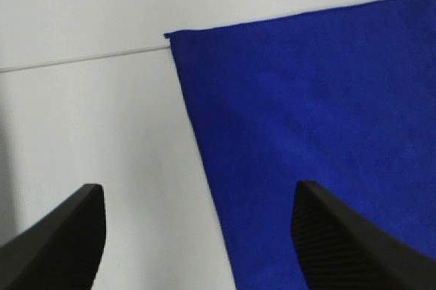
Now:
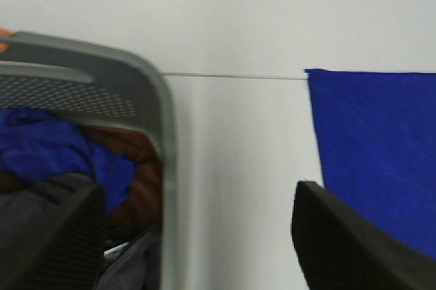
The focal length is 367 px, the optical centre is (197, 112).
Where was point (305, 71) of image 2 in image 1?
[166, 36]
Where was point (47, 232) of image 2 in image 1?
on the gripper
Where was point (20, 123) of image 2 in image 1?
out of view
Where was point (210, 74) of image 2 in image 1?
[31, 65]
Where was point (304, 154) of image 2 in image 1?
[178, 150]
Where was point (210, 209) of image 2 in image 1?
hidden
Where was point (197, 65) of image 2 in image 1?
[9, 54]
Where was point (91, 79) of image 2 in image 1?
out of view
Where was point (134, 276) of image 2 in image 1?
out of view
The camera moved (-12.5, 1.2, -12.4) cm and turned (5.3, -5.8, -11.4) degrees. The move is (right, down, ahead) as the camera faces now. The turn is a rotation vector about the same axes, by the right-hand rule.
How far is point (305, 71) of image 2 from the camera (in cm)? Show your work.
In image 1: (166, 36)
Lens distortion: small
Without the rotation = (166, 36) rotated by (-5.3, 5.8, 11.4) degrees = (215, 70)
Shift in x = 215 - 305 = -90 px
Pixels from centre = 215 - 197 = 18 px
Depth = (focal length * move right - pixels from centre * move ahead) / shift = (367 * (-12.5) - 18 * (-12.4)) / (-90) = (-4587.5 - (-223.2)) / (-90) = -4364.3 / (-90) = 48.5 cm
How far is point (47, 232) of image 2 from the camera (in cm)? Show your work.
In image 1: it moves with the camera, so can't triangulate
Depth ≈ 8.6 cm
